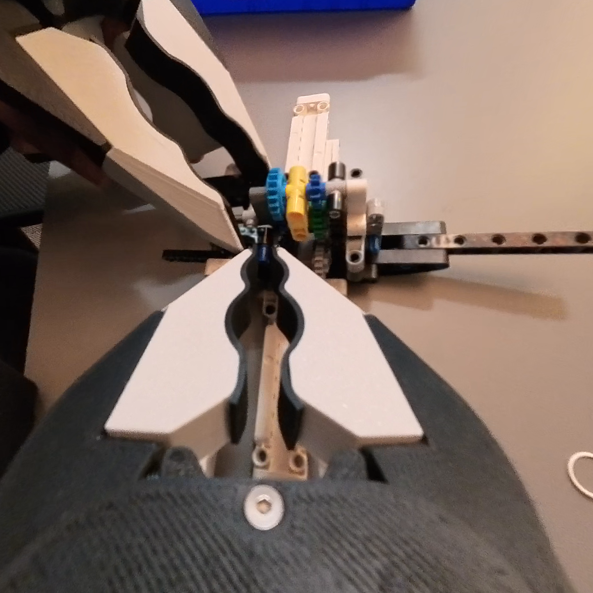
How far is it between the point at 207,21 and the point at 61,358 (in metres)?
0.293

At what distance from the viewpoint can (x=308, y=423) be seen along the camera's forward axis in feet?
0.238

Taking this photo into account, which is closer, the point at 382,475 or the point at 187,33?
the point at 382,475

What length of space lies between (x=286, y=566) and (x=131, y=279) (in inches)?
6.85

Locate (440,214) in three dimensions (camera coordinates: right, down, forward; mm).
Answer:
(83, -49, 200)

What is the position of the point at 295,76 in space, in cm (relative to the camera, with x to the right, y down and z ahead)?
(-0.2, -16.7, 24.2)

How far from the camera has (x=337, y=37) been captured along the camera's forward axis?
0.256m

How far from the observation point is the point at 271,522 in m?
0.054

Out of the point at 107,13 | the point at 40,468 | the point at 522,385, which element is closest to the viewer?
the point at 40,468

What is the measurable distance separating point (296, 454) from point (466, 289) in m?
0.120

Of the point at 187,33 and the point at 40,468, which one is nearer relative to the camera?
the point at 40,468

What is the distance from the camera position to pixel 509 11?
26.4 centimetres

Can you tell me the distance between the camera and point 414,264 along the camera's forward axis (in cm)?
16.7

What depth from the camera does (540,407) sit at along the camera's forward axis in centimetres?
16.4

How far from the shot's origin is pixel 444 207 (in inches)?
7.93

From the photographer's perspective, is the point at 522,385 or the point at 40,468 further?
the point at 522,385

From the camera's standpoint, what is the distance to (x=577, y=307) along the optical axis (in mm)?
180

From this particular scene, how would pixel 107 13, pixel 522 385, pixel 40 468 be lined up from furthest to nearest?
pixel 522 385
pixel 107 13
pixel 40 468

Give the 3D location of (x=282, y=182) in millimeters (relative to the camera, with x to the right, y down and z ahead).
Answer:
(-7, -49, 137)

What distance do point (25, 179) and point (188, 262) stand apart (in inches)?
7.53

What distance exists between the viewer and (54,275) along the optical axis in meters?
0.184

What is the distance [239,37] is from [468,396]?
30.5cm

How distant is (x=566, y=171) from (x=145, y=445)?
260mm
